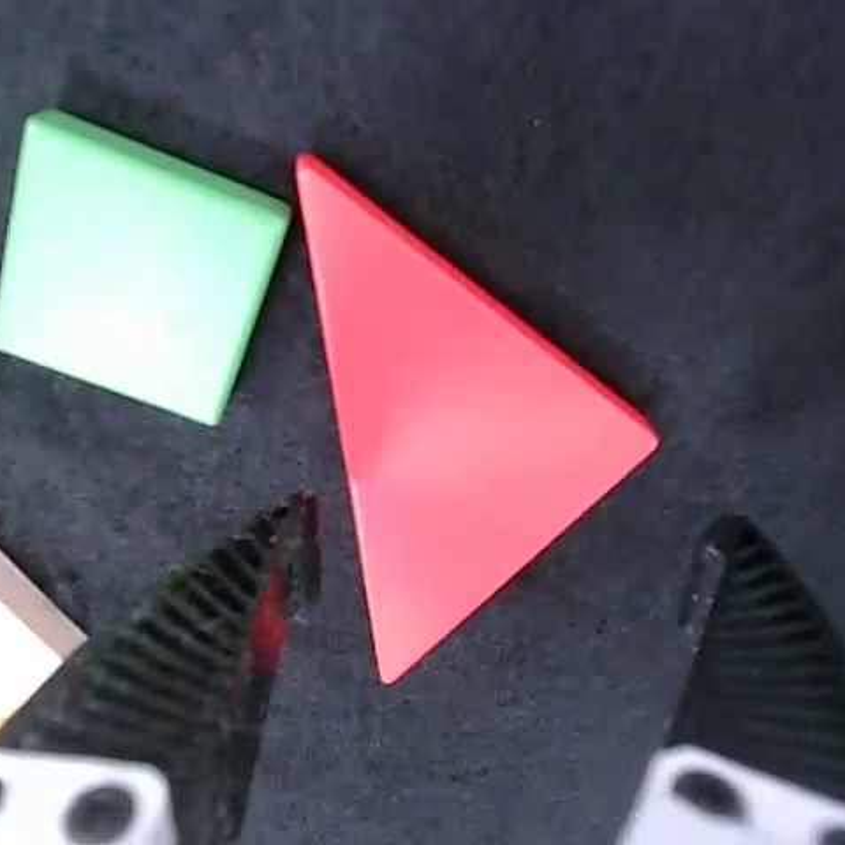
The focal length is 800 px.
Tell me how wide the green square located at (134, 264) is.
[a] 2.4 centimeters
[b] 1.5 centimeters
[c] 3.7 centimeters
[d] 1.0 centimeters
c
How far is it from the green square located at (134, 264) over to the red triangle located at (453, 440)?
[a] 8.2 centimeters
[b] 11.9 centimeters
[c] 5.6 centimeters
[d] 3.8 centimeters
c
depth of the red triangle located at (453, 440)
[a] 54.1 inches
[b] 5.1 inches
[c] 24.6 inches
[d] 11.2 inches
b
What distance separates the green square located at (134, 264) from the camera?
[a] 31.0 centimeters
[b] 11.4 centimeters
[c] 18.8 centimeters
b
